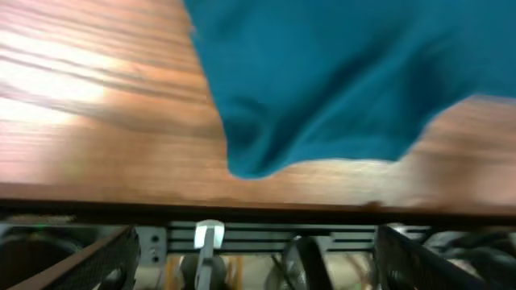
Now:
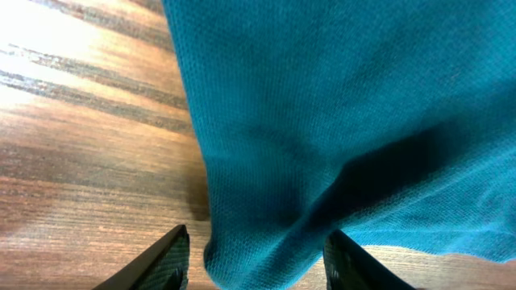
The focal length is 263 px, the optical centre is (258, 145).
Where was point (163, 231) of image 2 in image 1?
[206, 158]
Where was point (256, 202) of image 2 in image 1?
[245, 132]
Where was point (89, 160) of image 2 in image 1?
[174, 121]
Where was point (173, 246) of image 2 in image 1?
on the gripper
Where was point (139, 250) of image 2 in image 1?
[196, 171]
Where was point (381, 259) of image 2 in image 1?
[335, 175]
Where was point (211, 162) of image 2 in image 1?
[223, 116]
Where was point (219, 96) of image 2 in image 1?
[222, 87]
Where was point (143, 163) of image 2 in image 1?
[196, 120]
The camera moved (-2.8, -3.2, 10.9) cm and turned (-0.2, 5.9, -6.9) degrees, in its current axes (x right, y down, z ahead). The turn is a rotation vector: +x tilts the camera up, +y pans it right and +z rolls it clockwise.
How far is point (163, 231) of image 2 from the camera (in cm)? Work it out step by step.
Match in image 1: (206, 158)
Lens distortion: small
Corrected for the turn = (206, 158) rotated by (0.2, -5.9, 6.9) degrees = (176, 149)
Parallax in y = 149 - 231 = -82 px
Pixels from centre = 149 - 145 = 4 px
Depth = (focal length × move down - pixels from centre × move ahead) / parallax = (263 × (-3.2) - 4 × 10.9) / (-82) = (-841.6 - 43.6) / (-82) = -885.2 / (-82) = 10.8 cm
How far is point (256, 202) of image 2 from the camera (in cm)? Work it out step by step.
Match in image 1: (245, 132)
Lens distortion: small
Corrected for the turn = (245, 132) rotated by (0.2, -5.9, 6.9) degrees = (219, 128)
Parallax in y = 128 - 202 = -74 px
Pixels from centre = 128 - 145 = -17 px
Depth = (focal length × move down - pixels from centre × move ahead) / parallax = (263 × (-3.2) - (-17) × 10.9) / (-74) = (-841.6 - (-185.3)) / (-74) = -656.3 / (-74) = 8.9 cm
